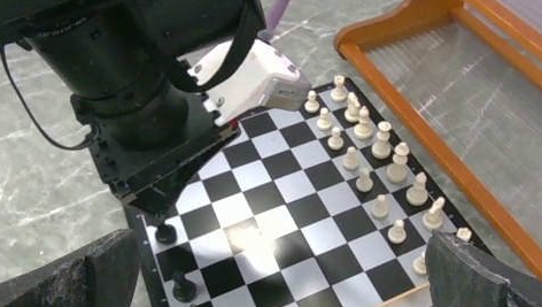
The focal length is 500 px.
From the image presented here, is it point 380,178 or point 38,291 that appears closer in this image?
point 38,291

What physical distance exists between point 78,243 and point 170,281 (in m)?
0.11

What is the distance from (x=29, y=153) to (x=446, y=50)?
1.692ft

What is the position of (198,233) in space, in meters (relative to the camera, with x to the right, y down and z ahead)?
(-0.066, 0.074, 0.458)

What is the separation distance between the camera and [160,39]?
271 mm

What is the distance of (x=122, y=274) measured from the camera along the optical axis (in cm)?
13.9

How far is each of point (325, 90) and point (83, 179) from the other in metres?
0.28

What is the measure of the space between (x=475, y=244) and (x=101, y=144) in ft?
1.05

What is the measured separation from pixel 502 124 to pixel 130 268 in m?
0.50

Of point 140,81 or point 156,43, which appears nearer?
point 156,43

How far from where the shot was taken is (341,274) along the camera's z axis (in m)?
0.42

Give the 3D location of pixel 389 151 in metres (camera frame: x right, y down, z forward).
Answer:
(0.120, -0.002, 0.498)

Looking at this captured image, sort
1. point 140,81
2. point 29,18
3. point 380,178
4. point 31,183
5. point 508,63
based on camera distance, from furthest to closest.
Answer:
point 508,63
point 31,183
point 380,178
point 140,81
point 29,18

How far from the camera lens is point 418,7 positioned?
2.072ft

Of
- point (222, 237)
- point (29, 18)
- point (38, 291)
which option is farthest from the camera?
point (222, 237)

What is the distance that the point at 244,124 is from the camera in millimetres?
550

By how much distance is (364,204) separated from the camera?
0.46m

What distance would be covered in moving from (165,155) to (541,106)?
1.443 feet

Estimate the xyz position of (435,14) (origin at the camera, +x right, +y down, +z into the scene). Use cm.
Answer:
(21.6, -18.1, 64.8)

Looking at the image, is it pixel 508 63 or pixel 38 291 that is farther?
pixel 508 63

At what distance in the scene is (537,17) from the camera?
0.42 metres

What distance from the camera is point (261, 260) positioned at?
0.43 metres

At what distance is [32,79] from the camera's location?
65.7cm
